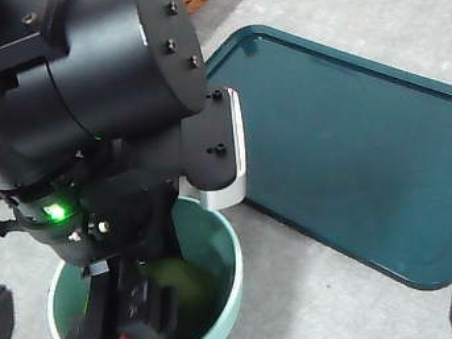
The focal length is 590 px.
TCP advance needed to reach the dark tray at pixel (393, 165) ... 11.5 inches
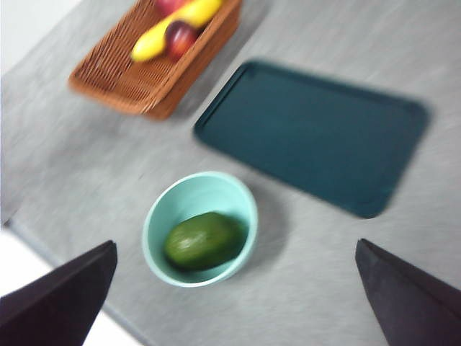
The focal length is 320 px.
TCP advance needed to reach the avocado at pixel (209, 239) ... 6.8 inches
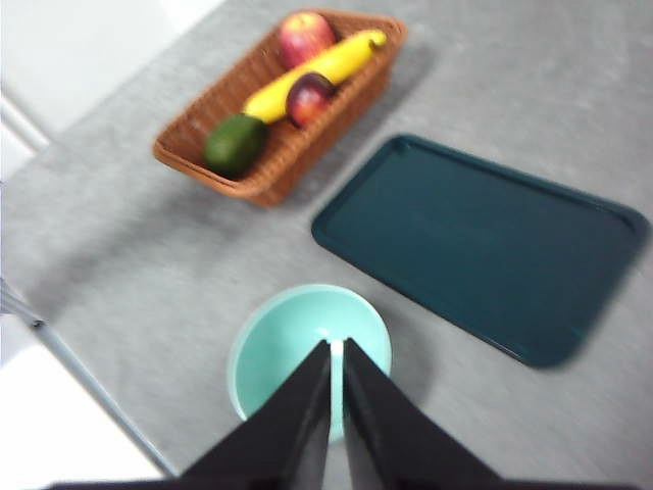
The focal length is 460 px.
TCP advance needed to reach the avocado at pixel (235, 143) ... 16.3 inches
